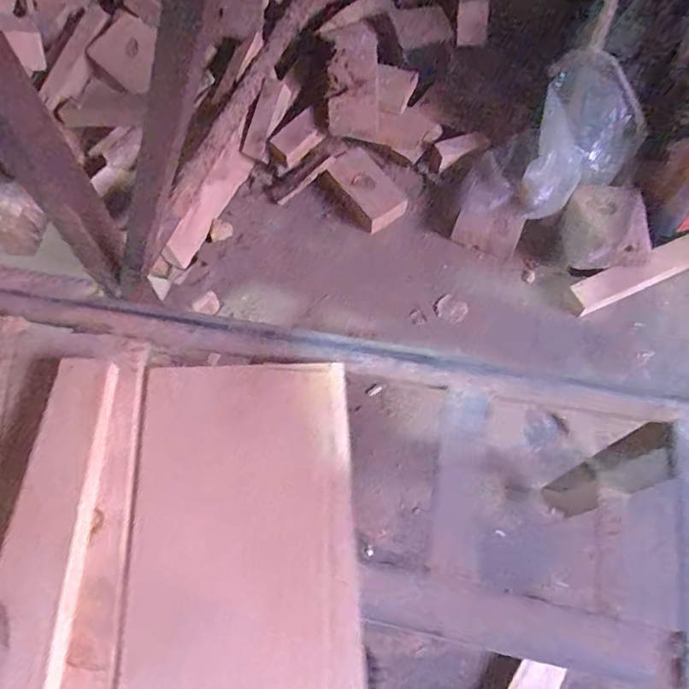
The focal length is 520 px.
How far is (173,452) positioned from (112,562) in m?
0.080

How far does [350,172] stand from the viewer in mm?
1038

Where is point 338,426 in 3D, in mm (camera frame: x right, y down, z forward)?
(-5, 64, 405)

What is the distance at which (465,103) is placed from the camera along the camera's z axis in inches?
56.01

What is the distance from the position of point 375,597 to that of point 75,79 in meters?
1.218

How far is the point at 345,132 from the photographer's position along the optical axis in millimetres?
1111

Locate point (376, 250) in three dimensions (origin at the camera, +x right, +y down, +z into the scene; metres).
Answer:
(0.063, -0.187, 1.037)

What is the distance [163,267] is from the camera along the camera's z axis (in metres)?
0.970

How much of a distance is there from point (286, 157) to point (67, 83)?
521mm

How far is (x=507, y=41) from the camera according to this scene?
1.100 metres

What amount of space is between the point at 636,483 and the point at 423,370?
29.6cm

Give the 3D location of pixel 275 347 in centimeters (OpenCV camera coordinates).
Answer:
(-5.7, 0.2, 43.2)

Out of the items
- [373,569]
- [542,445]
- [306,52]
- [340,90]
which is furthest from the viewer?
[306,52]

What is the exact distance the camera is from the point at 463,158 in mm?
1050

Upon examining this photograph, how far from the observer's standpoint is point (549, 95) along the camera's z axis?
1.013m

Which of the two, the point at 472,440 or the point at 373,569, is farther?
the point at 472,440

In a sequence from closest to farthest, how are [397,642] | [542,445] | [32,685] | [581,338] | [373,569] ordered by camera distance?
[32,685], [373,569], [397,642], [542,445], [581,338]

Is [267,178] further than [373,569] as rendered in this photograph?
Yes

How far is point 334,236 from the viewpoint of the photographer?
1060 millimetres

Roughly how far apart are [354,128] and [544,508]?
2.744 feet

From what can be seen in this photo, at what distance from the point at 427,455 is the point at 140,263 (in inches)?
23.88

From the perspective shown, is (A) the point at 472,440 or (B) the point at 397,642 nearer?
(B) the point at 397,642

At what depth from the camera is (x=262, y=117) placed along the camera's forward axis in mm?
1038
